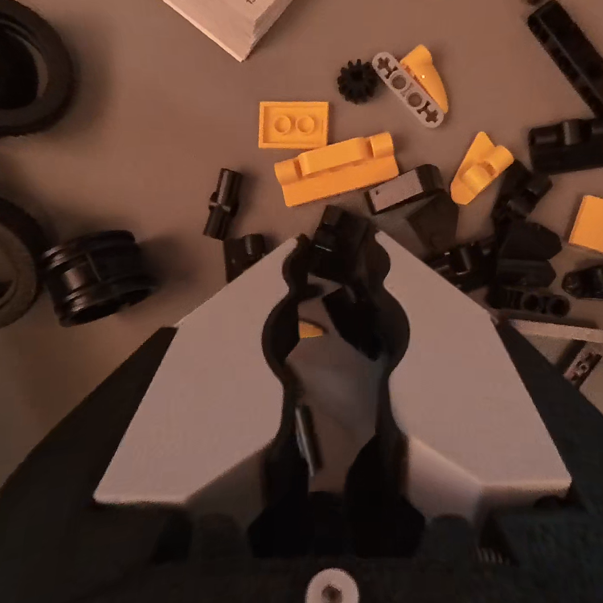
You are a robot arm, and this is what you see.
Q: does the wheel hub @ column 98, row 275 sit closer to the lens than the surface at column 51, row 323 does
(yes/no)
A: Yes
Q: distance from camera to the surface at column 283, row 124 in millimetres?
A: 156
Q: What depth would a depth sensor at the camera report for the surface at column 571, row 243 in millimetres?
A: 138
